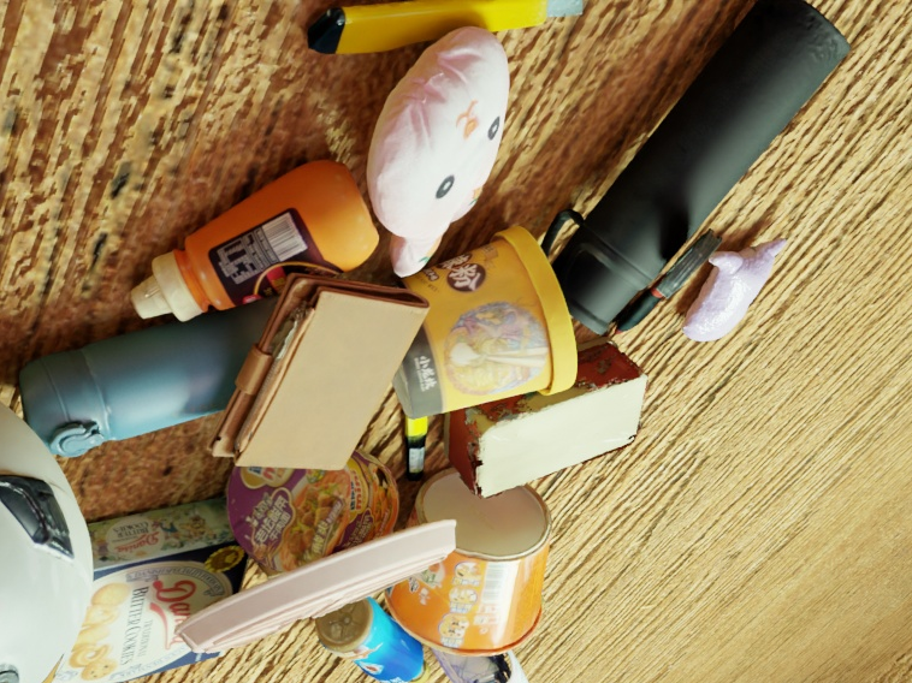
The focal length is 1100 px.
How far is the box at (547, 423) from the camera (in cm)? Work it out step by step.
Edges: (455, 469), (645, 376)
Real size across the view ≈ 17.7 cm
Size in the image = √((645 - 455)² + (469 - 376)²) = 212 px
Distance from the camera = focal length × real size / size in the image = 1100 × 17.7 / 212 = 91.8 cm
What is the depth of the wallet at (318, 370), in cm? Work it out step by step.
Edges: (364, 282), (274, 468)
Real size across the view ≈ 12.7 cm
Size in the image = √((364 - 274)² + (468 - 282)²) = 207 px
Distance from the camera = focal length × real size / size in the image = 1100 × 12.7 / 207 = 67.5 cm
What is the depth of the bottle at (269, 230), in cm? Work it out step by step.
Edges: (136, 313), (363, 198)
Real size across the view ≈ 15.0 cm
Size in the image = √((363 - 136)² + (313 - 198)²) = 254 px
Distance from the camera = focal length × real size / size in the image = 1100 × 15.0 / 254 = 65.0 cm
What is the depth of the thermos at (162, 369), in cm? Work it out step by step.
Edges: (19, 393), (266, 325)
Real size across the view ≈ 16.1 cm
Size in the image = √((266 - 19)² + (393 - 325)²) = 256 px
Distance from the camera = focal length × real size / size in the image = 1100 × 16.1 / 256 = 69.2 cm
